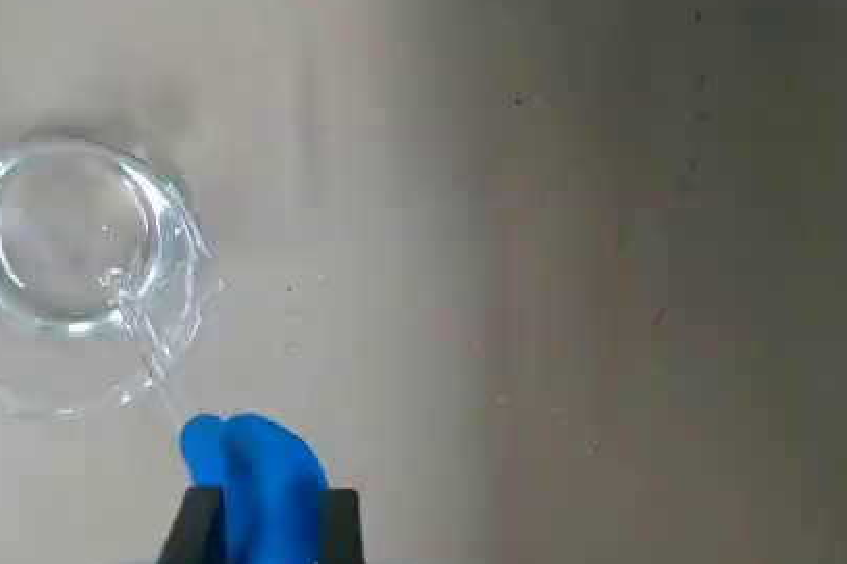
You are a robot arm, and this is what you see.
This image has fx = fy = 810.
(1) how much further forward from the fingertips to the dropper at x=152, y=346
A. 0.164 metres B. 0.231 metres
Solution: B. 0.231 metres
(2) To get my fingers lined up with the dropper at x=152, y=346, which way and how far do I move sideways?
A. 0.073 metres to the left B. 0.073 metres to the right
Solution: A. 0.073 metres to the left
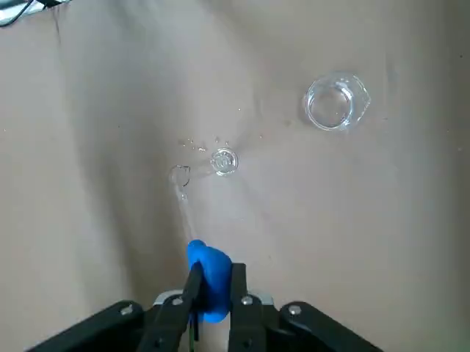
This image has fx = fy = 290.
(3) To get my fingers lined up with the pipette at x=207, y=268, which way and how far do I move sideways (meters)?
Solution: 0.006 metres to the left
